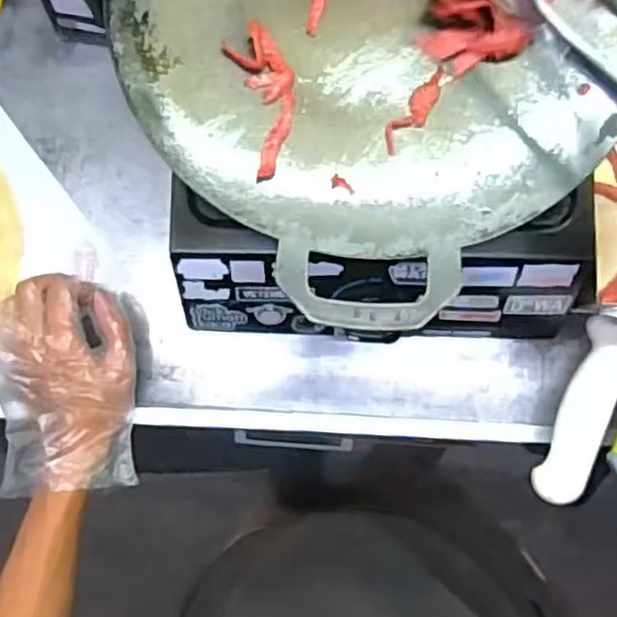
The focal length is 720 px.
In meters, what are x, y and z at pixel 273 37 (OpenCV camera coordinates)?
(-0.022, -0.172, 0.450)

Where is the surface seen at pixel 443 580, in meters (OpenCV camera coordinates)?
(0.092, 0.186, 0.514)

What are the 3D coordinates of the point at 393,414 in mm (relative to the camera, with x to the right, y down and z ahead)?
(67, 84, 587)

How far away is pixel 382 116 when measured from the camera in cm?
44.8

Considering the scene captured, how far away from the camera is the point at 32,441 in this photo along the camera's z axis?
53.8 cm

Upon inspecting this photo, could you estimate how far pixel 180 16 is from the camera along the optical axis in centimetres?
44.8

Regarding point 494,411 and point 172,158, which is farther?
point 494,411

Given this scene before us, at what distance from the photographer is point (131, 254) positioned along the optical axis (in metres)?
0.600

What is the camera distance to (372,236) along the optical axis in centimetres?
43.4

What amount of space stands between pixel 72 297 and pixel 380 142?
0.878 ft

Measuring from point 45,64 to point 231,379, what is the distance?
12.46 inches

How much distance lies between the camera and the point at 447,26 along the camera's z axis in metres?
0.453

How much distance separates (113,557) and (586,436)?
1.162 m

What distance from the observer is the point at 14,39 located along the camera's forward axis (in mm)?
602

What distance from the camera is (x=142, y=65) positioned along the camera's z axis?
440 millimetres

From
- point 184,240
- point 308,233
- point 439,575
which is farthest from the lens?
point 439,575

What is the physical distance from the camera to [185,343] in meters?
0.600

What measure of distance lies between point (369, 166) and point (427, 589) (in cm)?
28.1

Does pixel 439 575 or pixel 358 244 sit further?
pixel 439 575

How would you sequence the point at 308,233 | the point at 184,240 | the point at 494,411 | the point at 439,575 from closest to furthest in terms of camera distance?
the point at 308,233 → the point at 184,240 → the point at 439,575 → the point at 494,411

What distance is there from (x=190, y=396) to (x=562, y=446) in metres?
0.285

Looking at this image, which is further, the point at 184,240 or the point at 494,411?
the point at 494,411

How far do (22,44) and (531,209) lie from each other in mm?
449
